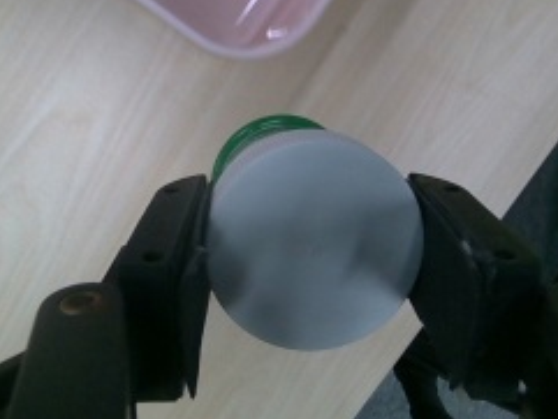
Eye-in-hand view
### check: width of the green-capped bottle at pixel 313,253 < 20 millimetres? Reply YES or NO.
NO

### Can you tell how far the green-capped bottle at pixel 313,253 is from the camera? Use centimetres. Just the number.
9.2

